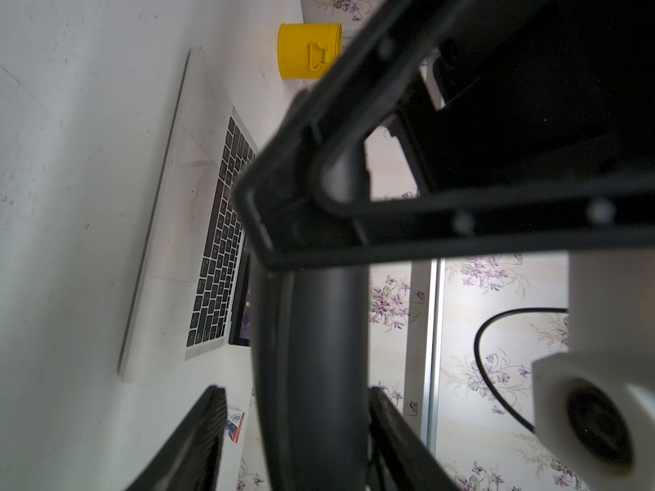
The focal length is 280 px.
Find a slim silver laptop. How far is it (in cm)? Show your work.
Location: (181, 311)
Edges: (170, 366), (229, 98)
Size in the image = √((229 - 170)² + (366 - 98)²) = 274 px
Physical size ≈ 30.0 cm
Depth = focal length × physical size / size in the image = 280 × 30.0 / 274 = 30.7 cm
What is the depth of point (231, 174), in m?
0.378
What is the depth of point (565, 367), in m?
0.083
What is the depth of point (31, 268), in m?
0.157
